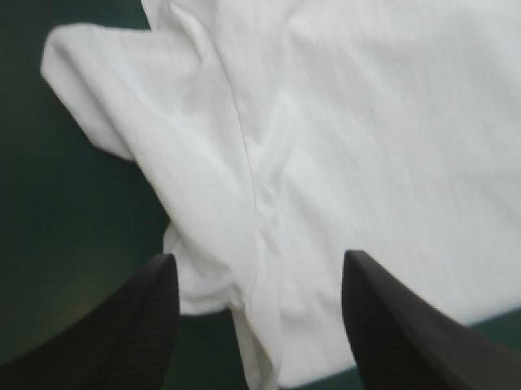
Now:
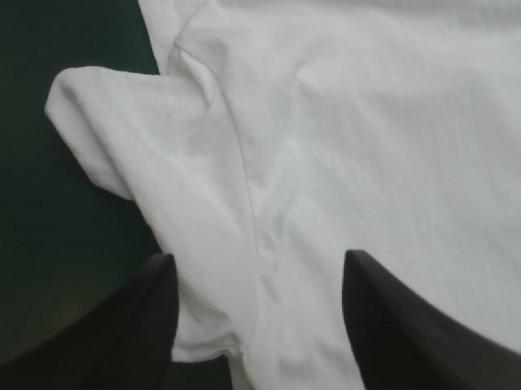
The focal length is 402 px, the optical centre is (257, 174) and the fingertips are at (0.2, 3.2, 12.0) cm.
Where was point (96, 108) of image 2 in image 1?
[91, 68]
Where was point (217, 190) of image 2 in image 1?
[215, 147]
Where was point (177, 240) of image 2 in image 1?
[177, 195]
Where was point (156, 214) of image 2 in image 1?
[156, 172]
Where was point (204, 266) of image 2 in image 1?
[205, 221]
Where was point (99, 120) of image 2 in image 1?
[95, 80]
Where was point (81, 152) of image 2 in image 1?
[79, 112]
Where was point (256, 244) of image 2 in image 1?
[255, 199]
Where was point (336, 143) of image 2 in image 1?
[330, 94]
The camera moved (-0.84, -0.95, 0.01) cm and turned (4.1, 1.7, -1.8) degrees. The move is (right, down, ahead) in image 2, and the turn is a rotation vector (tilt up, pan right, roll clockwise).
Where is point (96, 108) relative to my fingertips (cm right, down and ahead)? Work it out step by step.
In image 1: (91, 68)
Lens distortion: small
Corrected for the turn = (91, 68) rotated by (-4.1, -1.7, 1.8) degrees = (83, 92)
Disparity in y = 92 - 108 = -16 px
Pixels from centre = 92 - 174 = -82 px
Depth = (focal length * move down - pixels from centre * move ahead) / disparity = (402 * (-0.95) - (-82) * 0.01) / (-16) = (-381.9 - (-0.82)) / (-16) = -381.08 / (-16) = 23.8 cm
Right of the camera = (x - centre x) * depth / focal length = (96 - 257) * 23.8 / 402 = -9.5 cm
Down from the camera = (y - centre y) * depth / focal length = (108 - 174) * 23.8 / 402 = -3.9 cm
Offset = (right, down, depth) - fingertips = (-9.5, -3.9, 23.8) - (0.2, 3.2, 12.0) = (-9.7, -7.1, 11.8) cm
Would the fingertips close on that exact spot? no
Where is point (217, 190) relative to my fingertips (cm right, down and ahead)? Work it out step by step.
In image 1: (215, 147)
Lens distortion: small
Corrected for the turn = (215, 147) rotated by (-4.1, -1.7, 1.8) degrees = (203, 174)
Disparity in y = 174 - 190 = -16 px
Pixels from centre = 174 - 174 = 0 px
Depth = (focal length * move down - pixels from centre * move ahead) / disparity = (402 * (-0.95) - 0 * 0.01) / (-16) = (-381.9 - 0) / (-16) = -381.9 / (-16) = 23.9 cm
Right of the camera = (x - centre x) * depth / focal length = (217 - 257) * 23.9 / 402 = -2.4 cm
Down from the camera = (y - centre y) * depth / focal length = (190 - 174) * 23.9 / 402 = 1.0 cm
Offset = (right, down, depth) - fingertips = (-2.4, 1.0, 23.9) - (0.2, 3.2, 12.0) = (-2.6, -2.2, 11.9) cm
Would the fingertips close on that exact spot? no
